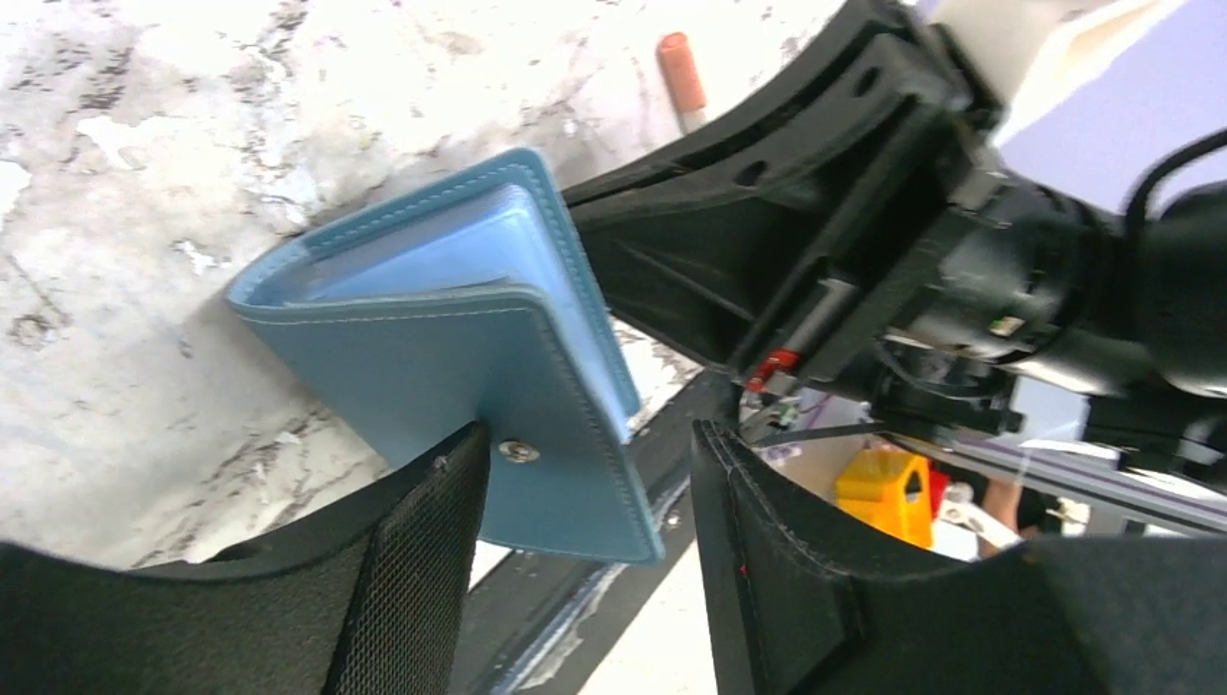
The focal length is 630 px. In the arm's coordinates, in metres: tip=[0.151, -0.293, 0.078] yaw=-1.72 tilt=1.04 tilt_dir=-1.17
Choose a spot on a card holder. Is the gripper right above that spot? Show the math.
Card holder: pixel (423, 307)
Spot straight below the gripper: (404, 367)
Offset right in the image ≈ -0.034 m (measured in the arm's xy plane; from this camera angle, the point appears right of the landing spot)
Offset up in the image ≈ 0.038 m
Image right, in the arm's axes = (cos(yaw), sin(yaw)) = (cos(-1.72), sin(-1.72)) = (-0.149, -0.989)
Image up, in the arm's axes = (-sin(yaw), cos(yaw)) = (0.989, -0.149)
Move = offset right * image right + offset up * image up = -0.034 * (-0.149, -0.989) + 0.038 * (0.989, -0.149) = (0.043, 0.028) m
Goal = tip + move = (0.151, -0.293) + (0.043, 0.028) = (0.194, -0.265) m
Distance to move = sqrt(0.043^2 + 0.028^2) = 0.051 m
Lined up (within 0.02 m)? 0.051 >= 0.02, so no
